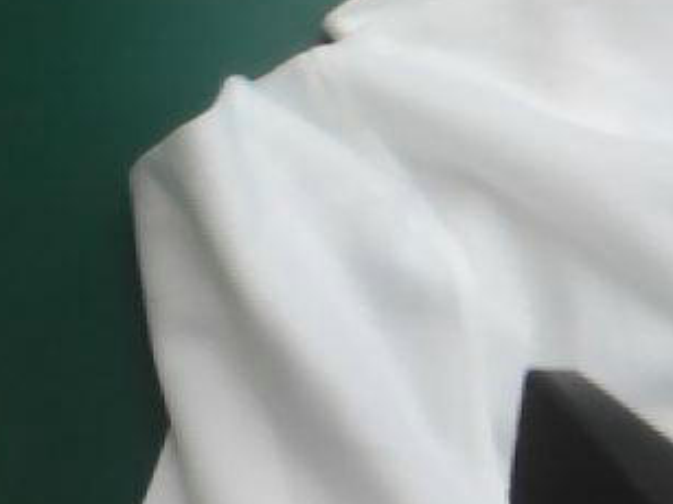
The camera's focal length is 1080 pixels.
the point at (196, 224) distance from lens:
260 millimetres
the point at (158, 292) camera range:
263 millimetres
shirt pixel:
(614, 128)
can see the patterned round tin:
No
